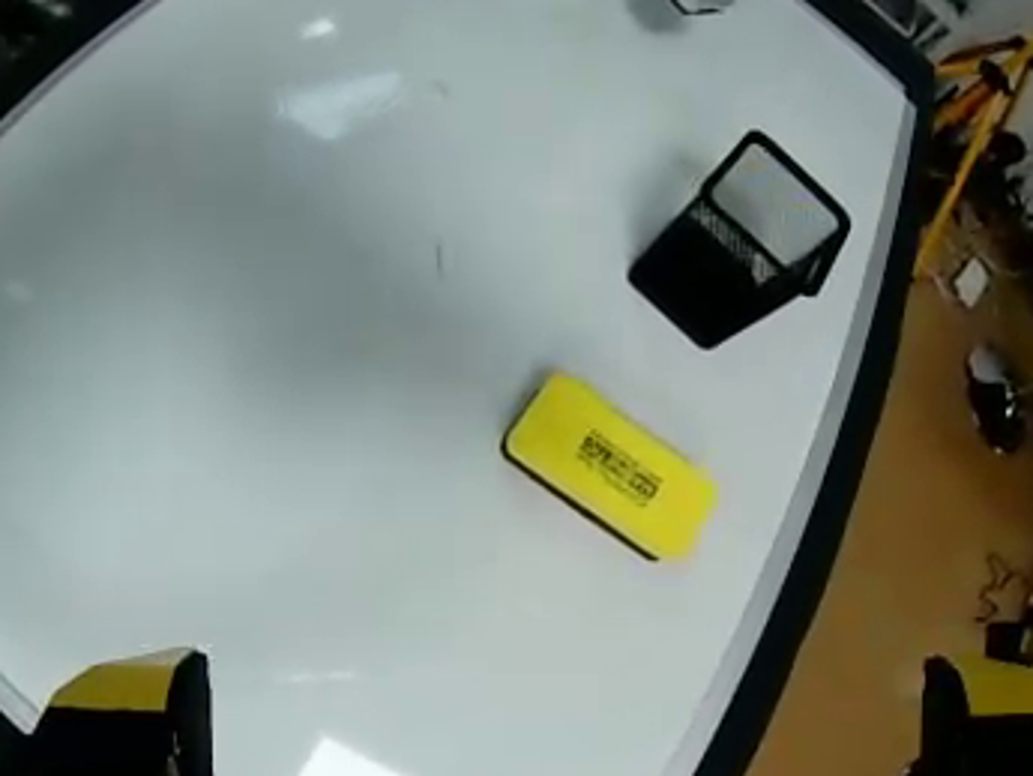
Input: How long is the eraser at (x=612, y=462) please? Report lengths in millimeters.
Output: 111 millimeters
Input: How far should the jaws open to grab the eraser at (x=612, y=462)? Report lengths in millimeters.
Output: 53 millimeters
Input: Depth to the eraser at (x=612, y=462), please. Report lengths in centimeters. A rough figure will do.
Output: 31 centimeters
